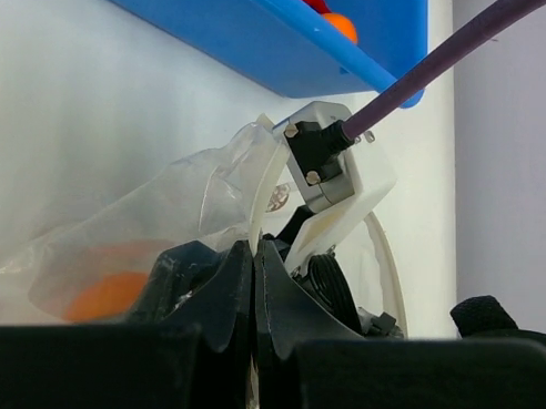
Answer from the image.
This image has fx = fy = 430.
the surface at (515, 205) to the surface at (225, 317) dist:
753 millimeters
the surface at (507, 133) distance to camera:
746 millimeters
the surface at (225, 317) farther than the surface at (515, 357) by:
49 millimeters
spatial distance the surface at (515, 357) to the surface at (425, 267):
645 millimeters
